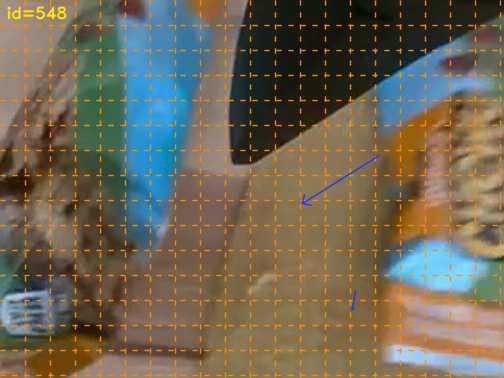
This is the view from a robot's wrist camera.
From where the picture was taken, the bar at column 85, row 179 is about 10cm away.
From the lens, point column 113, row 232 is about 10cm away.
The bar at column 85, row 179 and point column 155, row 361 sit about 4cm from each other.
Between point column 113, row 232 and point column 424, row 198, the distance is 6cm.
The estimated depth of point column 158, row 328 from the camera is 11cm.
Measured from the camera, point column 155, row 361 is 11cm away.
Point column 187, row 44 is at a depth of 12cm.
